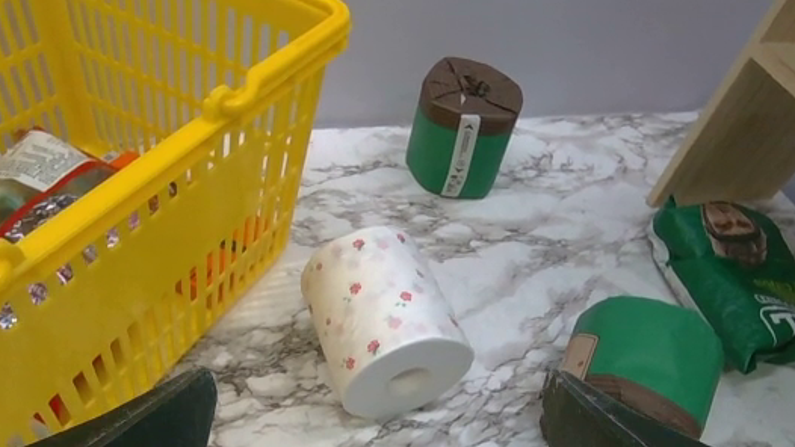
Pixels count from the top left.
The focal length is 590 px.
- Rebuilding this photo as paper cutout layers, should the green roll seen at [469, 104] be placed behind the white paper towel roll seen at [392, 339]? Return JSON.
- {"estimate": "yes"}
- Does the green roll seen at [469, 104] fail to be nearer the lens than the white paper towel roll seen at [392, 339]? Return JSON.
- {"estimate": "yes"}
